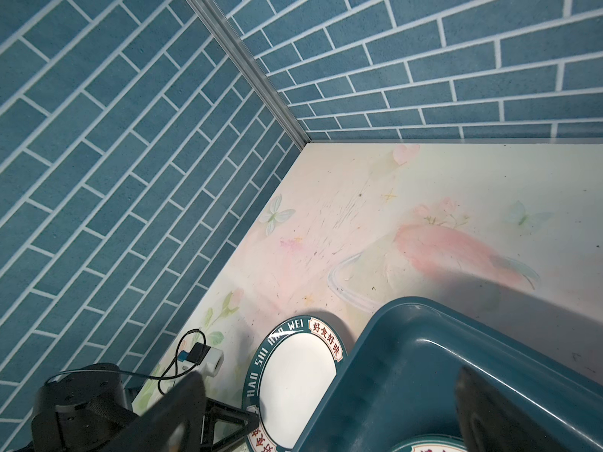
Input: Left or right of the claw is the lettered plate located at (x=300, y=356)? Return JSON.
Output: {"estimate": "left"}
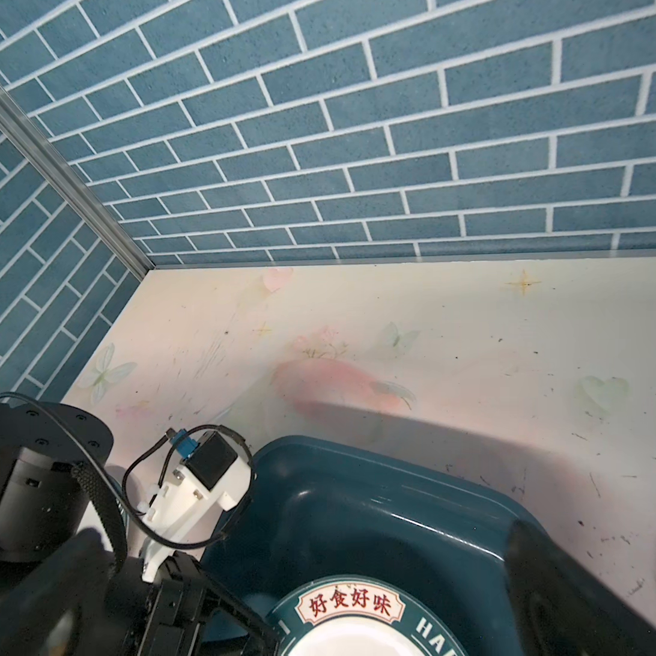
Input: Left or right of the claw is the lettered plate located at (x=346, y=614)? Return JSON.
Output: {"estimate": "right"}
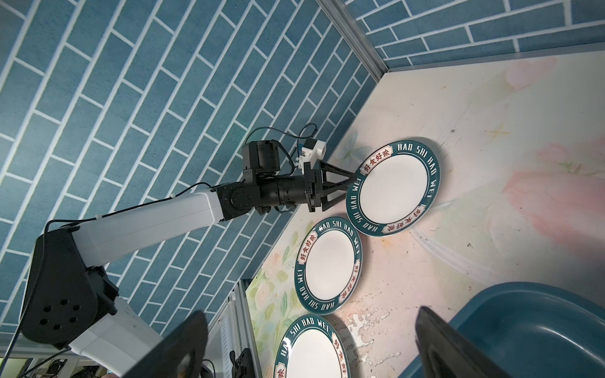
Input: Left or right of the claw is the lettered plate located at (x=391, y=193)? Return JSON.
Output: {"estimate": "right"}
